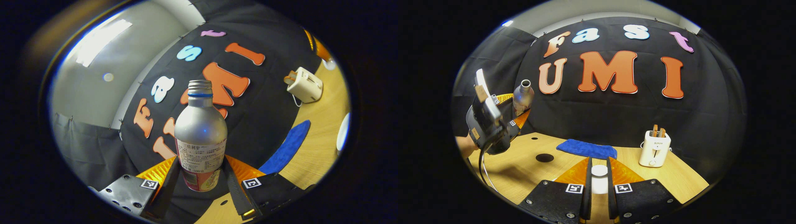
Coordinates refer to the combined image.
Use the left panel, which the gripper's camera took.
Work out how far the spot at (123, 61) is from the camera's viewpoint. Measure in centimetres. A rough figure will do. 83 centimetres
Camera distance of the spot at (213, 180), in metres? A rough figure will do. 0.11 metres
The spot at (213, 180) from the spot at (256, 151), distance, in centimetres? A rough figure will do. 38 centimetres
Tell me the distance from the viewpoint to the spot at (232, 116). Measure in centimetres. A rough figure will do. 47 centimetres
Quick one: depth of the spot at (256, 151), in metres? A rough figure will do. 0.39 metres
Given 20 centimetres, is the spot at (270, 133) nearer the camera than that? no
